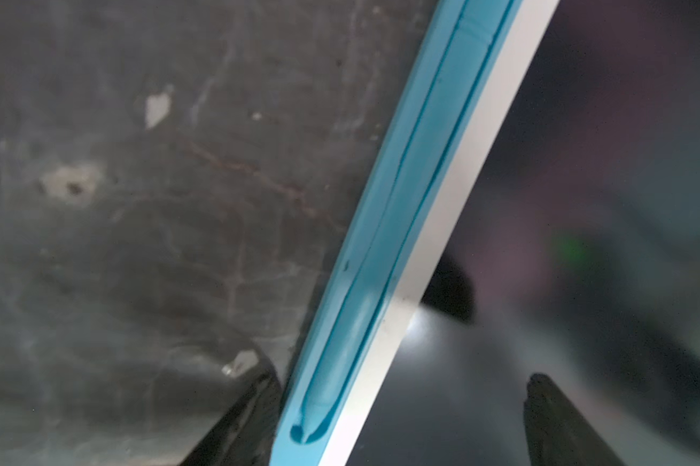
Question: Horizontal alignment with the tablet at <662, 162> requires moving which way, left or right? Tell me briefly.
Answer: Going by the photo, right.

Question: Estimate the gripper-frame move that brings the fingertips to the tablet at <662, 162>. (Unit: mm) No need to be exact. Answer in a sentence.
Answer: Move 77 mm right, 50 mm up and 36 mm forward.

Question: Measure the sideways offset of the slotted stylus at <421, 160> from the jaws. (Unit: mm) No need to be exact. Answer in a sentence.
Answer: It's 5 mm right.

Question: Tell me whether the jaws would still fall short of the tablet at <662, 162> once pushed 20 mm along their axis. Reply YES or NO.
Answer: YES

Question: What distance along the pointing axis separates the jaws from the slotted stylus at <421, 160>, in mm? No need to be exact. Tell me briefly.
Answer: Estimated 18 mm.

